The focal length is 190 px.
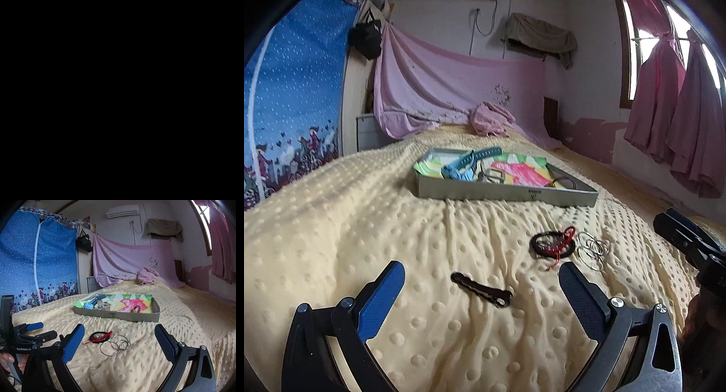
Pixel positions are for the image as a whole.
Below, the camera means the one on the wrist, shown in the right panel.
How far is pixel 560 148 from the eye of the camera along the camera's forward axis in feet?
4.900

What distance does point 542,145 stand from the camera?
1509 mm

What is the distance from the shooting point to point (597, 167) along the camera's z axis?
1.021 meters

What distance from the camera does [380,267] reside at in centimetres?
13.4

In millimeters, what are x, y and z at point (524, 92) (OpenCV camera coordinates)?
(423, -1203, 1581)

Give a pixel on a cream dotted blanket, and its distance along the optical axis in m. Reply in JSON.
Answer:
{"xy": [349, 217], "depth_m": 0.175}

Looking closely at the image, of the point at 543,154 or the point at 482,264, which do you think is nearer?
the point at 482,264

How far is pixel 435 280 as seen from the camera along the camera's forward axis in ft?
0.482

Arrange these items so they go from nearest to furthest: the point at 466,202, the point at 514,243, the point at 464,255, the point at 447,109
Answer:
the point at 464,255 → the point at 514,243 → the point at 466,202 → the point at 447,109

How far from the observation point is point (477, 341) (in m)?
0.113

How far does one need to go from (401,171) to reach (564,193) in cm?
31.0

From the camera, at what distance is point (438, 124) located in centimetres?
124.6

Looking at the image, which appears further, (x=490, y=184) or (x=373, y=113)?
(x=373, y=113)

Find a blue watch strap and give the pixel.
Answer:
[468,164]

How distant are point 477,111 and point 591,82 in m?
1.121

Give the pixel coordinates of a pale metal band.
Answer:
(492, 176)

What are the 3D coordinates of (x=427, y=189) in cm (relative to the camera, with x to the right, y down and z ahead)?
(-8.0, -3.1, 26.2)

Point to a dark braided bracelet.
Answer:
[482,289]

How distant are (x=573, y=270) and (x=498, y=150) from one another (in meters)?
0.264

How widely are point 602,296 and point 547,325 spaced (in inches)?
2.82

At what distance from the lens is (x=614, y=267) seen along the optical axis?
0.175 metres
